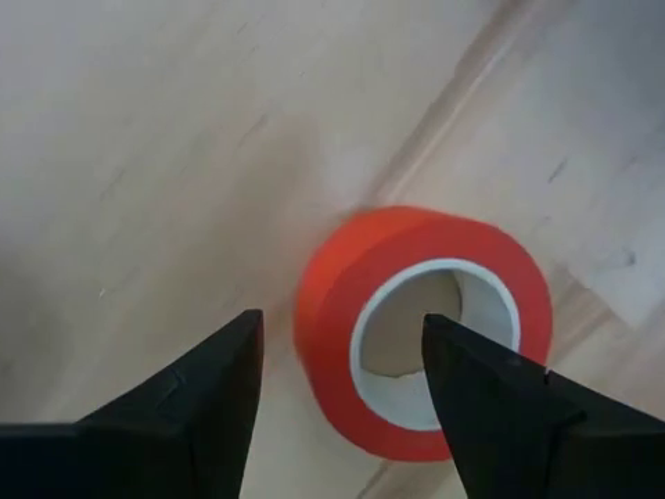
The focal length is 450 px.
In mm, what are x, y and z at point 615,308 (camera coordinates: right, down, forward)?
(104, 22, 171)

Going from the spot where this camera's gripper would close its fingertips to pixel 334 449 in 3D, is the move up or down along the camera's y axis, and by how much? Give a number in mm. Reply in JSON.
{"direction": "down", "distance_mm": 51}

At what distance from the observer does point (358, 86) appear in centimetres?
14.3

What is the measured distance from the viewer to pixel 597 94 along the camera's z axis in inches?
6.06

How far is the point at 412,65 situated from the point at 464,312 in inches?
3.14

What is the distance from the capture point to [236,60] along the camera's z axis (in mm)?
131

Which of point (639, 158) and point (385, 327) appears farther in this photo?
point (639, 158)

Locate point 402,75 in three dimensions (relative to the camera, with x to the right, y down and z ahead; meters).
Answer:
(0.022, -0.055, 0.144)

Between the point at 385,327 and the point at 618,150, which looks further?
the point at 618,150

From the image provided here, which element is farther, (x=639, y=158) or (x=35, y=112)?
(x=639, y=158)

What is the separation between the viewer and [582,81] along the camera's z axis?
15.3cm

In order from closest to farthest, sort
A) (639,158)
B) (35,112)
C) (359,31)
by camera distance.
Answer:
(35,112) → (359,31) → (639,158)

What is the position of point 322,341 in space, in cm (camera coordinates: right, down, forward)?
(-0.3, 2.4, 11.9)

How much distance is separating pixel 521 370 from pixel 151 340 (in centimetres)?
10.4

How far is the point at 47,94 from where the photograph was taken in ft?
0.383

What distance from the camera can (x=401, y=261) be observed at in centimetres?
12.1

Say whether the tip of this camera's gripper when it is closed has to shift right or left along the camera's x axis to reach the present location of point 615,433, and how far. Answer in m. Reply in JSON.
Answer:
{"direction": "right", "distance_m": 0.029}

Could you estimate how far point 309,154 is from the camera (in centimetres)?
14.1

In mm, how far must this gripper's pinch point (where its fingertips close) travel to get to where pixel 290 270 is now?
40

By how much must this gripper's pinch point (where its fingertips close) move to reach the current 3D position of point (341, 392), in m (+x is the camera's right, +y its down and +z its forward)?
(-0.001, 0.019, 0.012)

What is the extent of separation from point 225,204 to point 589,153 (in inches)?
4.86

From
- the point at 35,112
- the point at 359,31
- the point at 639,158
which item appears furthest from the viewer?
the point at 639,158

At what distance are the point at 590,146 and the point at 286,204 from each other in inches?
4.15

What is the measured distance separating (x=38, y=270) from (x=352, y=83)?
109 mm

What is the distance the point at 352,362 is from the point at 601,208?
0.354ft

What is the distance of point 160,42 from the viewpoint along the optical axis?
0.124 m

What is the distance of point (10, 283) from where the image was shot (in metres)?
0.120
